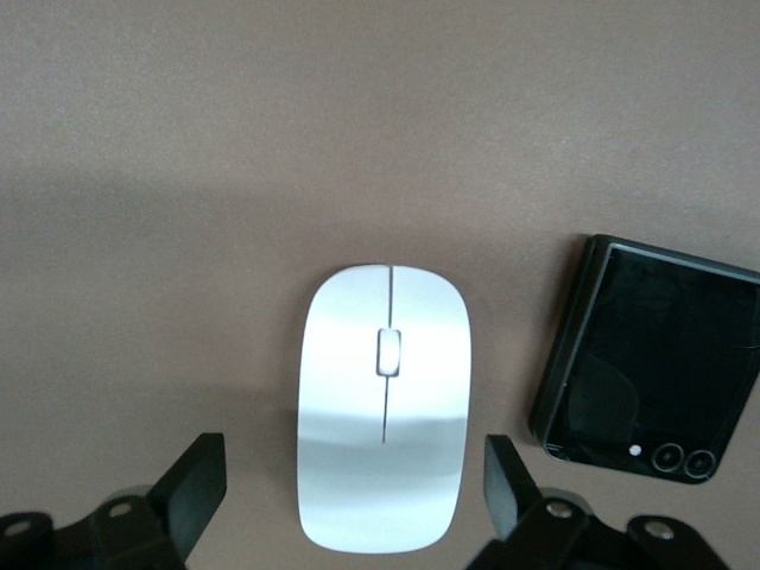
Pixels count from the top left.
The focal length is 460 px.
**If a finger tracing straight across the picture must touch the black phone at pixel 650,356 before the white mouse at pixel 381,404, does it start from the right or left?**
right

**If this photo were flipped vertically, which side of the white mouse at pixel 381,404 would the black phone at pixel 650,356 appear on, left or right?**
right

